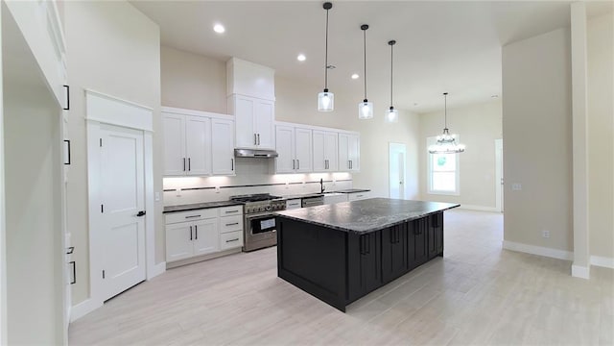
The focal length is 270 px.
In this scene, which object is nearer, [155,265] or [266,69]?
[155,265]

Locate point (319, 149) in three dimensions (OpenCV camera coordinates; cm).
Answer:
(30, -55, 630)

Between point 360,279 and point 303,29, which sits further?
point 303,29

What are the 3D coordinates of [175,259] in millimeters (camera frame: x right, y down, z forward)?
(-1931, 1271, 3955)

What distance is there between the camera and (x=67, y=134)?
8.75ft

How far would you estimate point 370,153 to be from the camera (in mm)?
8125

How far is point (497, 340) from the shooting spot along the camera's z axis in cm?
222

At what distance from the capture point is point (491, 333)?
2.32m

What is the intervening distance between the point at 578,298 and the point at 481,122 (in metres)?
6.83

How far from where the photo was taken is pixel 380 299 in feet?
9.72

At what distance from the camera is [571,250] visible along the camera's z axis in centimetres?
403

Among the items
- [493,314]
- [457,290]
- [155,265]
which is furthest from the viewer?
[155,265]

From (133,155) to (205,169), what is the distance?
4.02ft

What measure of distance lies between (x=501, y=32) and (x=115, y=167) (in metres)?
5.68

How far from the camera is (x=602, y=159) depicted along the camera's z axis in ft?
12.5

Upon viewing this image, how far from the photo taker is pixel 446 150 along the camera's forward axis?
26.1 ft

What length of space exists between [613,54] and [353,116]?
487cm

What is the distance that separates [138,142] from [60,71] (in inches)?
61.4

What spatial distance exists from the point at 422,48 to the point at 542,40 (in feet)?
5.81

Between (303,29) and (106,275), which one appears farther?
(303,29)

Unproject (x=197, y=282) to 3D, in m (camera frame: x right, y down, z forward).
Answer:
(-1.42, 1.41, 3.50)

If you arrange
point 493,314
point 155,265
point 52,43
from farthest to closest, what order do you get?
point 155,265 > point 493,314 > point 52,43

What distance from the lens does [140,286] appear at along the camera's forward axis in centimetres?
337
